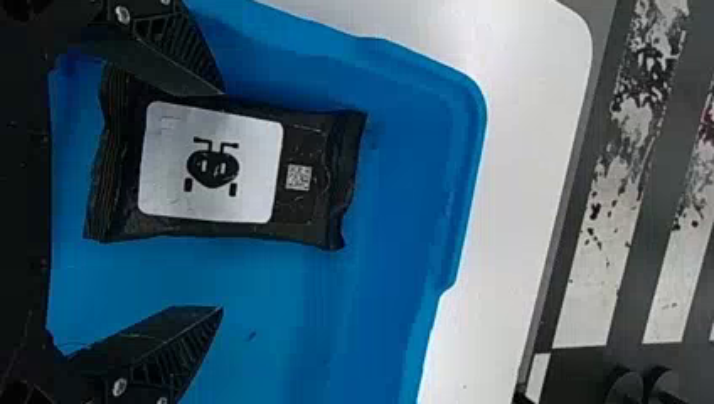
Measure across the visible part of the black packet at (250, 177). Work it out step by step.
True size ≈ 13.7 cm
Edges: (98, 152), (353, 194)
Size in the image = √((353 - 98)² + (194 - 152)²) = 258 px
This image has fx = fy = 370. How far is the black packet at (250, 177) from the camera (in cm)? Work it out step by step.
Distance from the camera = focal length · true size / size in the image = 370 · 13.7 / 258 = 19.6 cm
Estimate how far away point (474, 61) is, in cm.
28.6
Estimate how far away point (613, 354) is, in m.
1.83
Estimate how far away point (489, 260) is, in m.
0.32
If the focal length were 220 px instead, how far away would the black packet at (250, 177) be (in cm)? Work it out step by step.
Distance from the camera = focal length · true size / size in the image = 220 · 13.7 / 258 = 11.7 cm
